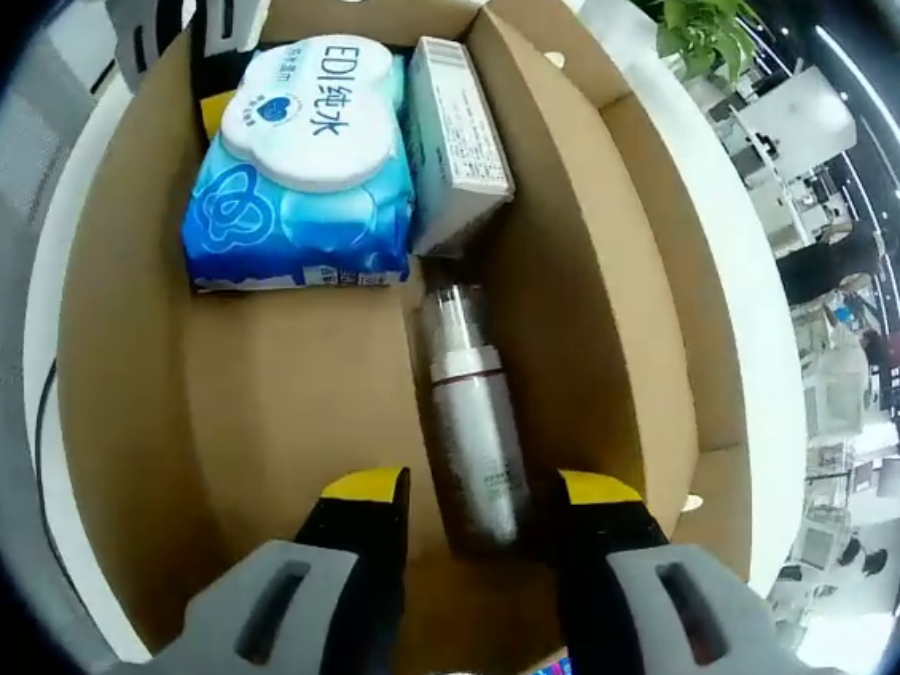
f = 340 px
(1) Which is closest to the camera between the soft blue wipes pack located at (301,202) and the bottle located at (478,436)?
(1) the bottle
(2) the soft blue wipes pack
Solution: 2
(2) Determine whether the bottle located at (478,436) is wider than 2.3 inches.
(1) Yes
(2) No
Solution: 2
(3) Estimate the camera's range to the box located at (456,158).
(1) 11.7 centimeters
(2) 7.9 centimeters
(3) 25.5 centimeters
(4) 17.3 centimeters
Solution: 1
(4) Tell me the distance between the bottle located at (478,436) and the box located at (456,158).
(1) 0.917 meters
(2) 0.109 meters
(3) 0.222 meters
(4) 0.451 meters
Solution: 2
